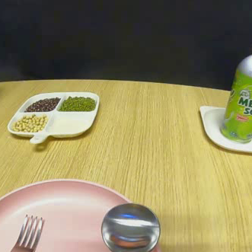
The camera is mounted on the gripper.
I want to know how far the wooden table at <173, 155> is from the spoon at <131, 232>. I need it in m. 0.236 m
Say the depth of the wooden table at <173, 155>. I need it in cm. 36.3 cm
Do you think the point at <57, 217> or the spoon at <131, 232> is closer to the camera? The spoon at <131, 232>
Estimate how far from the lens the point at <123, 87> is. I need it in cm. 59.2 cm
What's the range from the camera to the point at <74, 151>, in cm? 37.2 cm
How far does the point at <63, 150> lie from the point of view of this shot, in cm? 37.3 cm
